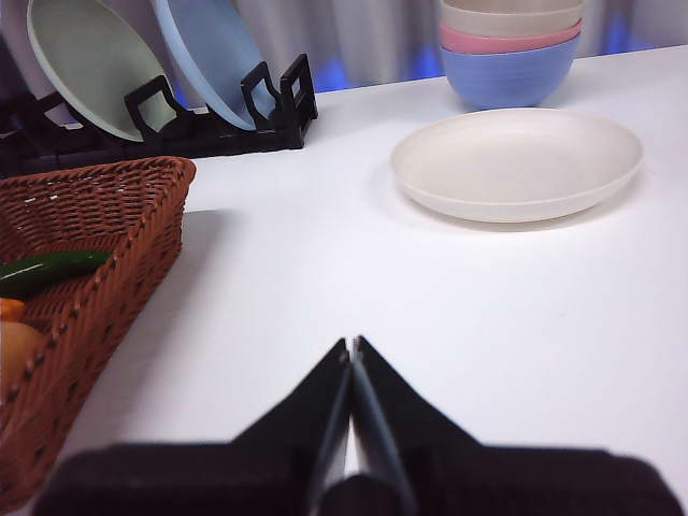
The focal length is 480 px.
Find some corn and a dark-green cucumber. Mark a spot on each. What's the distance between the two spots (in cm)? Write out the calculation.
Corn: pixel (9, 310), depth: about 29.4 cm
Dark-green cucumber: pixel (47, 269), depth: about 35.0 cm
Difference in the image plane: about 2.6 cm
Depth difference = 35.0 - 29.4 = 5.6 cm
Distance = sqrt(difference in the image plane^2 + depth difference^2) = sqrt(2.6^2 + 5.6^2) = 6.2 cm
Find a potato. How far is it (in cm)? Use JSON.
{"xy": [13, 348], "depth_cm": 23.4}
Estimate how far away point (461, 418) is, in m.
0.232
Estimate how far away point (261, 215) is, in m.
0.445
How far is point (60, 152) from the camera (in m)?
0.621
